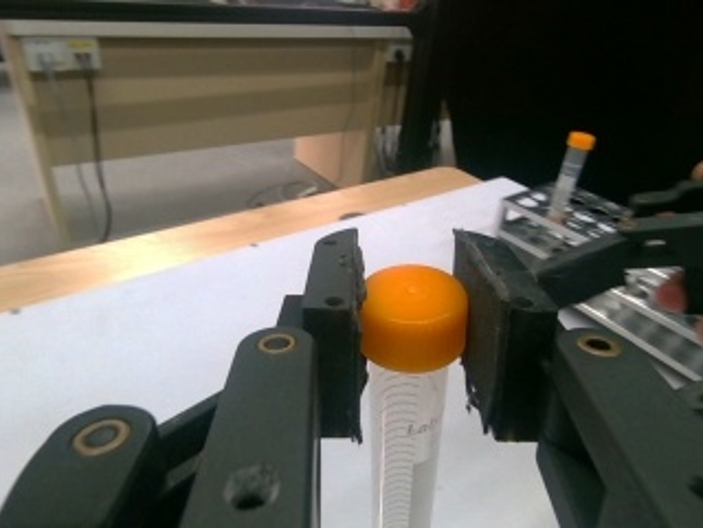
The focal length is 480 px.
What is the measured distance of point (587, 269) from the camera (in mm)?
193

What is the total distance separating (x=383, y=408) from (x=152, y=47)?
1529 mm

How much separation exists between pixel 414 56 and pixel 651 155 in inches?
31.03

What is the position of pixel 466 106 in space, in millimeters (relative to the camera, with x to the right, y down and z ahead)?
(364, -495, 1495)

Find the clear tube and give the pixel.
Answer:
(409, 430)

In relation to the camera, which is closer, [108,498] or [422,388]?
[108,498]

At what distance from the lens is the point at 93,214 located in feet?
5.29

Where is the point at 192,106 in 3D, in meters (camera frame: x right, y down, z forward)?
(-0.499, -0.493, 1.499)

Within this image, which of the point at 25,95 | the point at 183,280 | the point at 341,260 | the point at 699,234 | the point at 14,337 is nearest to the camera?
the point at 341,260

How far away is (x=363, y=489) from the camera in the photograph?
0.871 ft

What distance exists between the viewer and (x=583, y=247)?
0.20 metres

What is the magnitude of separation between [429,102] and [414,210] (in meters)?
1.09

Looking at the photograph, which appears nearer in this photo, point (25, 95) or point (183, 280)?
point (183, 280)

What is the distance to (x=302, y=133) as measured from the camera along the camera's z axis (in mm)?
1747

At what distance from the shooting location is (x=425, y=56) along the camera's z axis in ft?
4.80

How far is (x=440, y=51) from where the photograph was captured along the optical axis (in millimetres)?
1459

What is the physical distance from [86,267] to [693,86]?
107.6 cm

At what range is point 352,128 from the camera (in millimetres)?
1854
